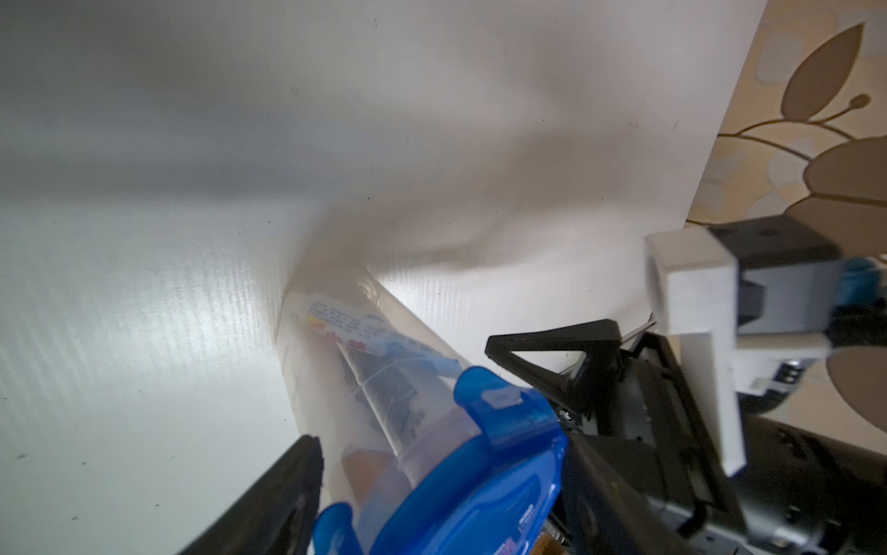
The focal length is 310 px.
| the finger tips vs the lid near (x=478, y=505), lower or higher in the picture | higher |
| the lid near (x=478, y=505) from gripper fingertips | 1.0in |
